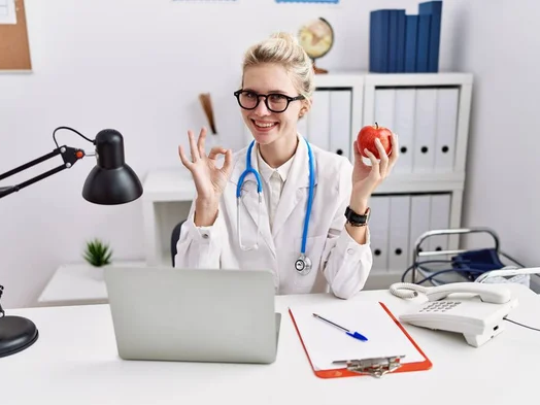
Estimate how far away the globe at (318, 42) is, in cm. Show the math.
Edge pixels: (303, 24), (327, 73)
True size ≈ 24.6 cm
Size in pixels = √((327 - 303)² + (73 - 24)²) = 55 px
Focal length ≈ 570 px
Depth = focal length × true size / size in pixels = 570 × 24.6 / 55 = 254.9 cm
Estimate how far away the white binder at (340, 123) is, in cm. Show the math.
Edge pixels: (340, 89), (340, 154)
True size ≈ 27.7 cm
Size in pixels = 154 - 89 = 65 px
Depth = focal length × true size / size in pixels = 570 × 27.7 / 65 = 242.9 cm
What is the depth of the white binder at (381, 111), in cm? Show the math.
Edge pixels: (380, 88), (380, 126)
True size ≈ 16.1 cm
Size in pixels = 126 - 88 = 38 px
Depth = focal length × true size / size in pixels = 570 × 16.1 / 38 = 241.5 cm
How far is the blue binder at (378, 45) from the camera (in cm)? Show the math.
Edge pixels: (380, 9), (378, 72)
True size ≈ 27.2 cm
Size in pixels = √((380 - 378)² + (72 - 9)²) = 63 px
Depth = focal length × true size / size in pixels = 570 × 27.2 / 63 = 246.1 cm
